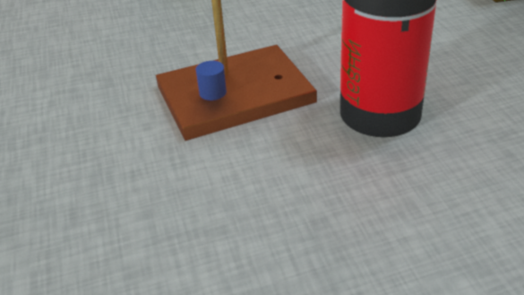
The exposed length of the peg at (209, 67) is 0.015 meters.
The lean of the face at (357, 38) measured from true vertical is 0°.
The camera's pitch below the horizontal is 40°.
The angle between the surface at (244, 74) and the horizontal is 0°.
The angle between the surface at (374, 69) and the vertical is 0°.
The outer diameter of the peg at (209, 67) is 0.014 meters.
